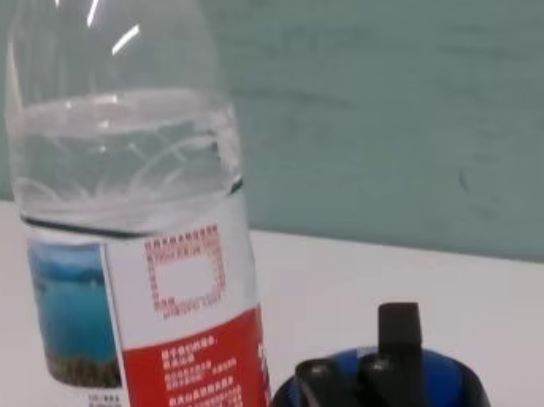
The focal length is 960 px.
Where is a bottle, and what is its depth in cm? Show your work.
Location: (119, 113)
Edge pixels: (18, 205), (240, 177)
Size in the image = √((240 - 18)² + (205 - 177)²) = 224 px
Real size ≈ 6.0 cm
Depth = focal length · real size / size in the image = 960 · 6.0 / 224 = 25.7 cm
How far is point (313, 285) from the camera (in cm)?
56.4
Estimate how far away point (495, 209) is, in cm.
57.8
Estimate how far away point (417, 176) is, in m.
0.603
